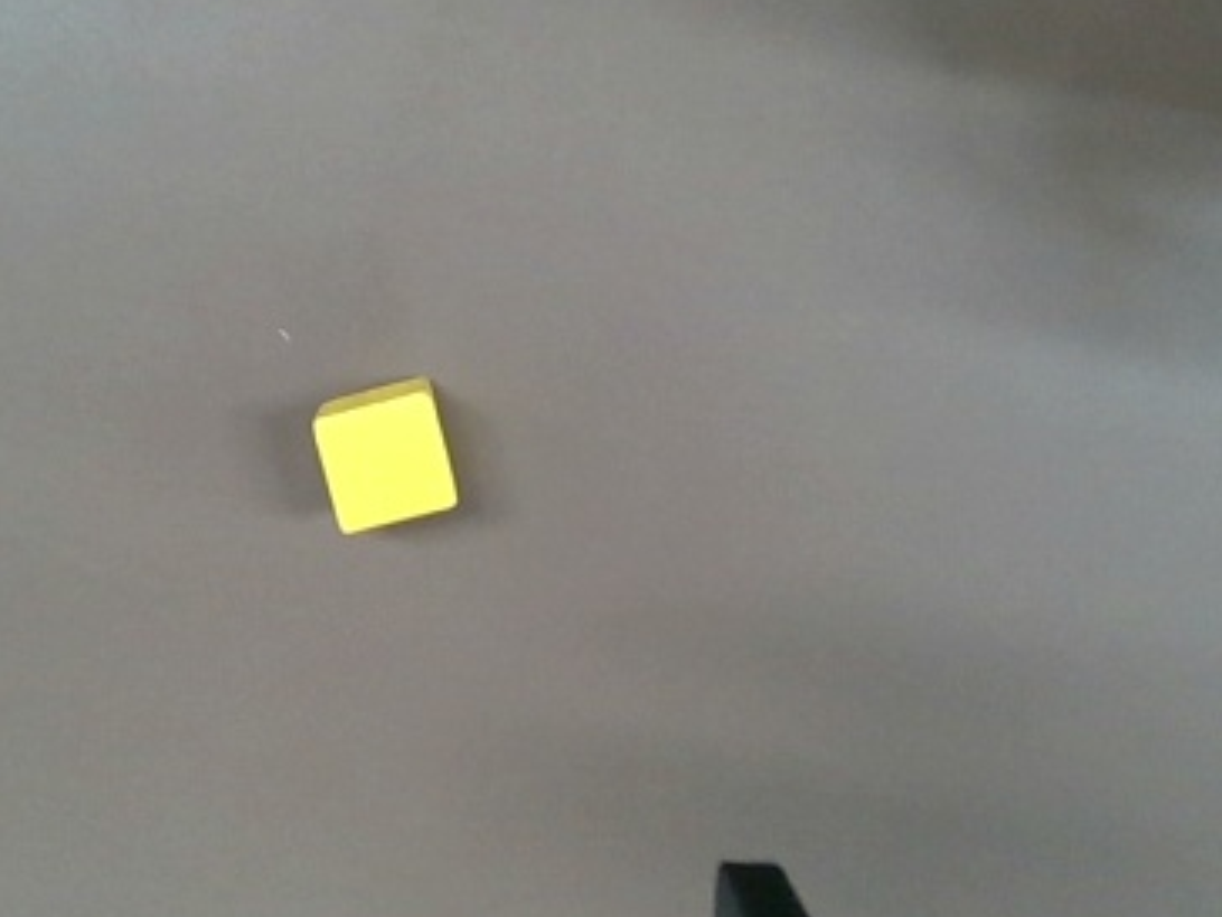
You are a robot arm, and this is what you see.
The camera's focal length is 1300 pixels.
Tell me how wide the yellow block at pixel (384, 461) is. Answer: I'd estimate 0.052 meters.
